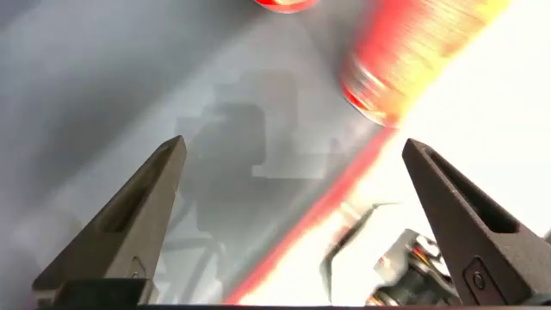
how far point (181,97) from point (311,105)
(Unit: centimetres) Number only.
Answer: 10.6
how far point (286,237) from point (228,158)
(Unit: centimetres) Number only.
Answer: 7.2
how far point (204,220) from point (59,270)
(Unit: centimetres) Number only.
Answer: 13.9
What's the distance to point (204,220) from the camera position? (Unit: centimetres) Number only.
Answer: 20.4
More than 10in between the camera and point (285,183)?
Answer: No.
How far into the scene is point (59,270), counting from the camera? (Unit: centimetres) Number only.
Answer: 6.6
